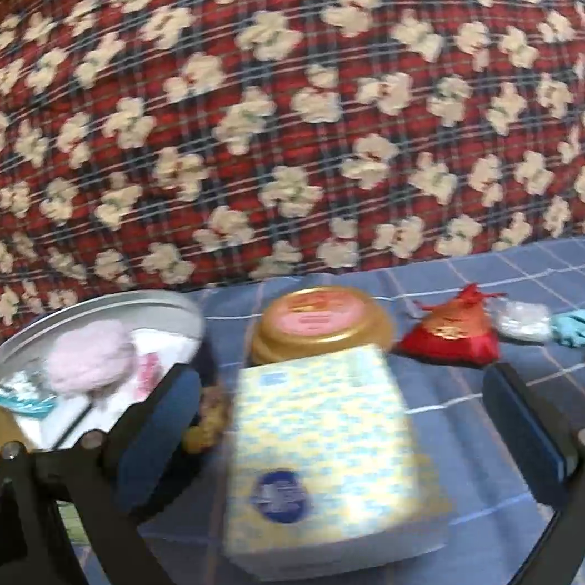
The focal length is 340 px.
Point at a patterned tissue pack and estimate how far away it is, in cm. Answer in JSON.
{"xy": [333, 482], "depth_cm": 12.1}
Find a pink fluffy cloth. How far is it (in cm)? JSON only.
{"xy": [92, 356], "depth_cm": 18.2}
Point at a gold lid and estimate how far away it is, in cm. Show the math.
Pixel: (323, 319)
Edges: (255, 328), (388, 315)
Apparent size = √((388 − 255)² + (328 − 315)²) = 134 px
Physical size ≈ 10.7 cm
Depth = focal length × physical size ÷ apparent size = 340 × 10.7 ÷ 134 = 27.1 cm
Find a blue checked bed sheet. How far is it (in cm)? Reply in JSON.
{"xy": [499, 522], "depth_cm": 12.8}
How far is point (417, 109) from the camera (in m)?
0.413
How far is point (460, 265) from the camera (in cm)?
46.6
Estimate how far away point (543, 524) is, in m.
0.117
